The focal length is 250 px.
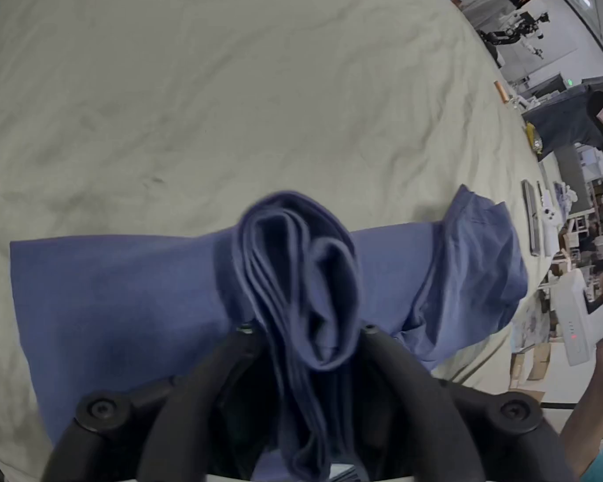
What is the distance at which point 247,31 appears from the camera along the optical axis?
0.149 meters

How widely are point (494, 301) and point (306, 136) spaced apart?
22.7 centimetres

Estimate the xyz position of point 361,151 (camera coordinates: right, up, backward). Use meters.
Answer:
(0.048, 0.071, -0.186)

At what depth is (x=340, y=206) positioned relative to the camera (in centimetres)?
17.1

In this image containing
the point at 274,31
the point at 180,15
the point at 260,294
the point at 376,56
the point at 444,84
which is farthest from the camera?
the point at 444,84

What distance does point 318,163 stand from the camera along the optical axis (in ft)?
0.547

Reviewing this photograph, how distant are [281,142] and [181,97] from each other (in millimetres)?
73

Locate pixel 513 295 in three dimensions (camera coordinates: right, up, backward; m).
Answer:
(0.204, -0.062, -0.183)

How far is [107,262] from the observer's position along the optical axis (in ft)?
0.344

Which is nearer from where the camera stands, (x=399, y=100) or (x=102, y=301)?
(x=102, y=301)

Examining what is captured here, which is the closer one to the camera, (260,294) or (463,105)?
(260,294)

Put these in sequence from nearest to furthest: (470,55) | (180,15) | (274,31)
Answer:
(180,15), (274,31), (470,55)

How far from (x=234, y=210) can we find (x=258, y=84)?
0.307 feet

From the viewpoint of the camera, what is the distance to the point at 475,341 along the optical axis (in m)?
0.188

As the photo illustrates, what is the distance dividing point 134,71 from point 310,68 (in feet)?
0.452

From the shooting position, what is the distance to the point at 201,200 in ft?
0.427

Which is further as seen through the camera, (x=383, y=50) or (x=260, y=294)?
(x=383, y=50)

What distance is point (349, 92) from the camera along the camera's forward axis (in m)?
0.188

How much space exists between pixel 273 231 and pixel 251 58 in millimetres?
141

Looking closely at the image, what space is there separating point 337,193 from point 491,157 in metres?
0.342

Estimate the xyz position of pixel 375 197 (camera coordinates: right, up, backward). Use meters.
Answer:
(0.058, 0.034, -0.187)

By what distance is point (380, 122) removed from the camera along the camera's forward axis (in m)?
0.201

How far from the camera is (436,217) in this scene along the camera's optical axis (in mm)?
221
